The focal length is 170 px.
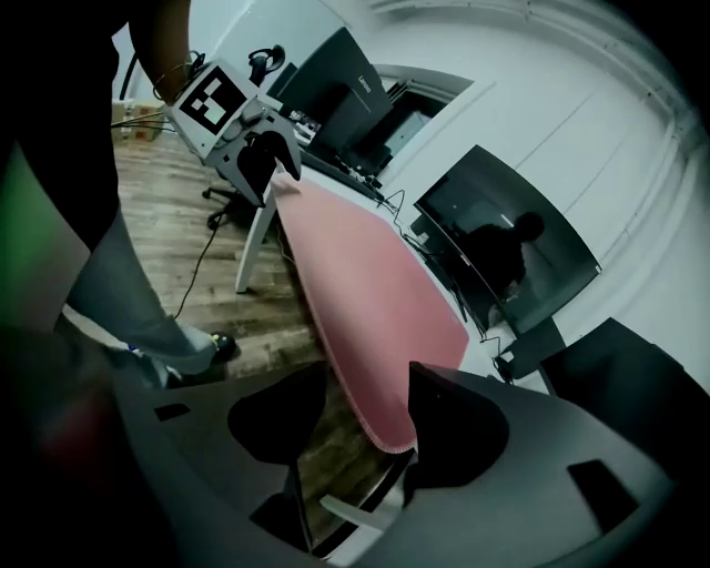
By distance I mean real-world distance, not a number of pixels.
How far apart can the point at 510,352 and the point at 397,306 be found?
0.60 meters

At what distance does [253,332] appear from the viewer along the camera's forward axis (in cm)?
75.0

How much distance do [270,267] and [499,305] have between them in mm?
1243

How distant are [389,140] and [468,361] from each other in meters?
1.84

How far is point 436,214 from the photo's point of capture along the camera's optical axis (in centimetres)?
58.2

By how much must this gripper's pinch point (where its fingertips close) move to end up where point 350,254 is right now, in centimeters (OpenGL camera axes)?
(-1.0, 9.4, -12.9)

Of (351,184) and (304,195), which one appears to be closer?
(304,195)

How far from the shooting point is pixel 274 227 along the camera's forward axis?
1.32m

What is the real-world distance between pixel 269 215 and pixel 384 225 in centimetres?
43.6

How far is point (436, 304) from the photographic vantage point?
35.5cm

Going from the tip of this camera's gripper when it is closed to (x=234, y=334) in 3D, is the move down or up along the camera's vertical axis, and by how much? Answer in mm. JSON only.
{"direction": "down", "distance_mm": 194}

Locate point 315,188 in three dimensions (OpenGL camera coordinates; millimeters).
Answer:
(-100, 205, -326)

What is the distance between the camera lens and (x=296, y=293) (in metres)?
1.09

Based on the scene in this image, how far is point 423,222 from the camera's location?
71.0 centimetres

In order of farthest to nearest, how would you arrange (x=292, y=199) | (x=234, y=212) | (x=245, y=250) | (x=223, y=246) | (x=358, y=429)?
(x=234, y=212) → (x=223, y=246) → (x=358, y=429) → (x=245, y=250) → (x=292, y=199)

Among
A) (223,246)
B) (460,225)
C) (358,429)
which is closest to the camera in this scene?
(460,225)

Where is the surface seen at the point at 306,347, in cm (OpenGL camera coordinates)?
(-31.5, -36.9, -90.0)

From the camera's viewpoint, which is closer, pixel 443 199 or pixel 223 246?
pixel 443 199

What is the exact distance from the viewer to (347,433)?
71.4cm

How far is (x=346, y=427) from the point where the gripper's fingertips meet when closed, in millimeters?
955

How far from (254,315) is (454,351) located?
917mm

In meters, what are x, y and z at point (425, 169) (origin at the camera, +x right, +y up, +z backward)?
(0.355, 0.640, -0.803)

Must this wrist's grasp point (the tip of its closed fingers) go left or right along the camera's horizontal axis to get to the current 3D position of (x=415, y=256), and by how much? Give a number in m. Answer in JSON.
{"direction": "right", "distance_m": 0.179}

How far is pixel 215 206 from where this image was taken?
3.209ft

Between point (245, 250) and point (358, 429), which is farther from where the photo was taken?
point (358, 429)

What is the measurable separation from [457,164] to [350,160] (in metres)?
0.75

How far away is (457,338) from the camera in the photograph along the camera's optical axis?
0.32m
